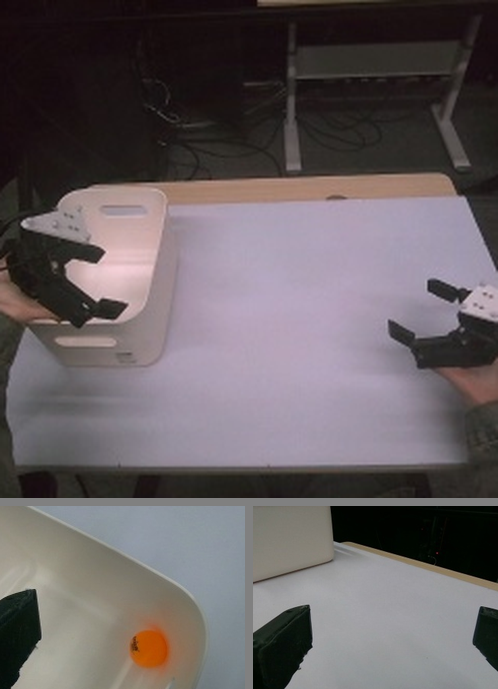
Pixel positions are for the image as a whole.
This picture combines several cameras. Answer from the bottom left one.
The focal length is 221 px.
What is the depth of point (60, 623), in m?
0.28
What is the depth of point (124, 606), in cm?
26.3
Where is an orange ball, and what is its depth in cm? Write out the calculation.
Pixel: (148, 646)
Edge pixels: (129, 649), (166, 649)
Size in the image = 166 - 129 = 37 px
Real size ≈ 4.3 cm
Depth = focal length * real size / size in the image = 221 * 4.3 / 37 = 25.7 cm
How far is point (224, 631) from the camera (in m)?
0.28
